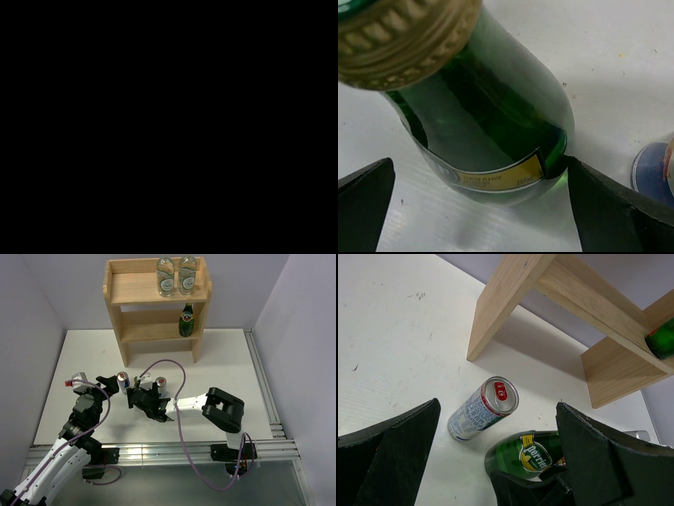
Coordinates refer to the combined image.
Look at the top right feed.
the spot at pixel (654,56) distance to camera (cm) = 20.8
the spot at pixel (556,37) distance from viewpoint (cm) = 22.1
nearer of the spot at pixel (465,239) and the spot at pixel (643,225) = spot at pixel (643,225)
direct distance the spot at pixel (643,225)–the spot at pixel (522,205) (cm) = 12.8
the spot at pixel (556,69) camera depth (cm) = 21.6
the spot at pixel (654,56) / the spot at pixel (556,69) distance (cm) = 6.5
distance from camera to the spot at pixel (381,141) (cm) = 22.3
